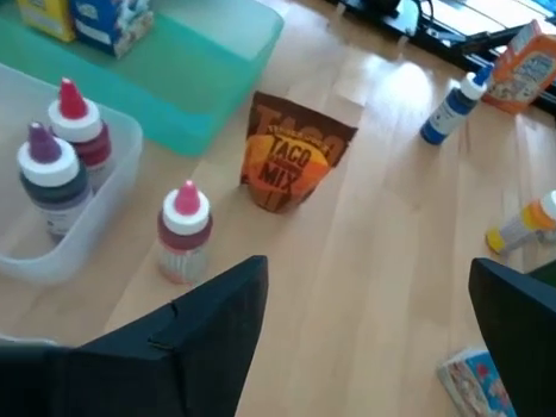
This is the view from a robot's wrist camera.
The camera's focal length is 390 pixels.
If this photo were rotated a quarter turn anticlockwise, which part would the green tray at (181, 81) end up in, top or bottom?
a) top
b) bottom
b)
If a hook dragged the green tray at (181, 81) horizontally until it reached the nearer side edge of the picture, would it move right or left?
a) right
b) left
b)
